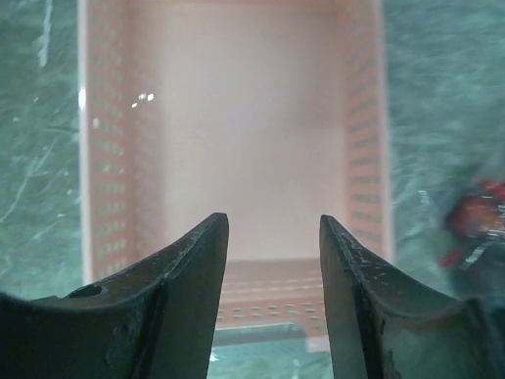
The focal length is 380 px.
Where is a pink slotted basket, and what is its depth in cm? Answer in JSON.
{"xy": [232, 90], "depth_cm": 34.5}
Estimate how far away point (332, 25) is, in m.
0.36
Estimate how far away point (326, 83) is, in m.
0.36
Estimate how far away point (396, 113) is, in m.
0.37
